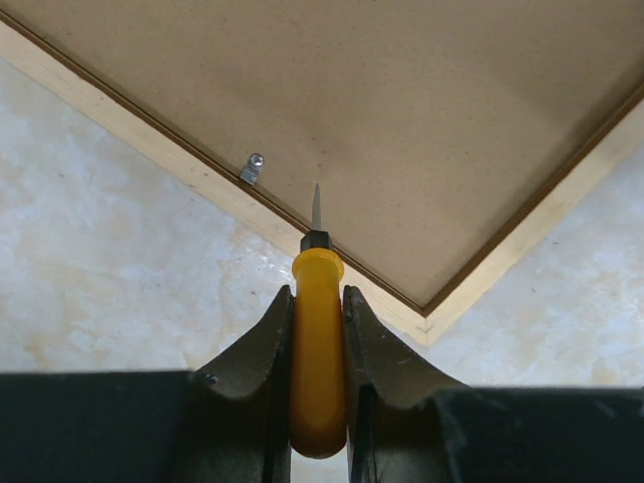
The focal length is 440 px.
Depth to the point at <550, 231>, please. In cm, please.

Depth: 23.8 cm.

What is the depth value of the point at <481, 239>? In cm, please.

That's 23.3 cm.

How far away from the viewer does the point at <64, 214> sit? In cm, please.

About 24.5 cm from the camera.

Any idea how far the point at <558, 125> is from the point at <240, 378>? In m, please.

Straight line: 0.201 m.

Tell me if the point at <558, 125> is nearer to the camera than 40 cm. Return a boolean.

true

